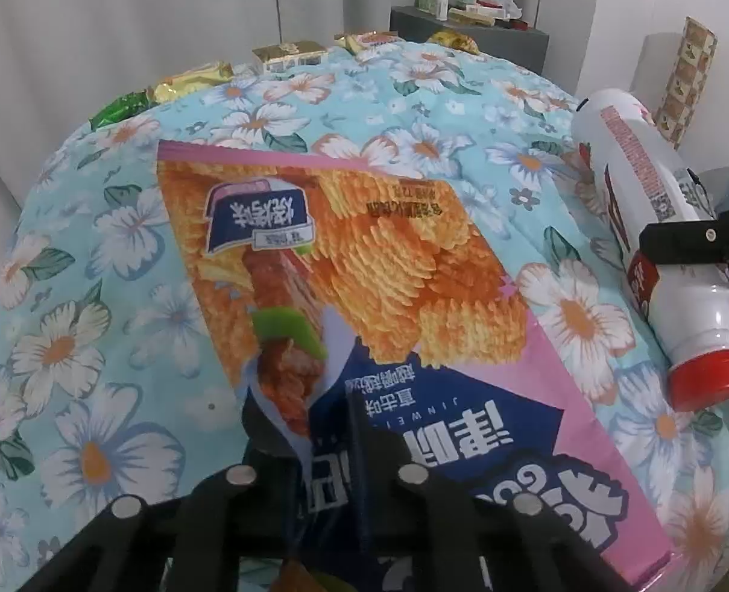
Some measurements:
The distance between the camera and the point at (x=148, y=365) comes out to 0.125 m.
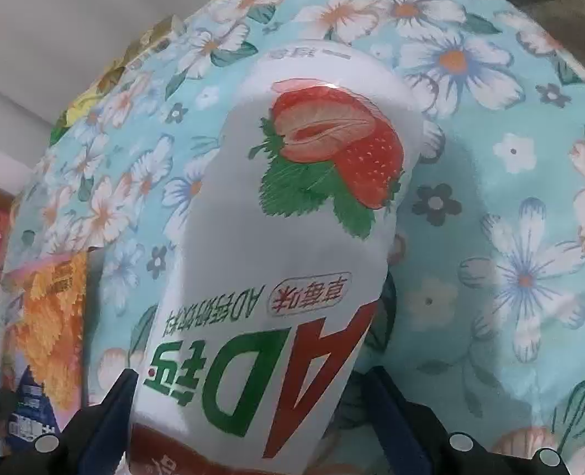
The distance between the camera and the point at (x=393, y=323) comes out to 0.110 m.
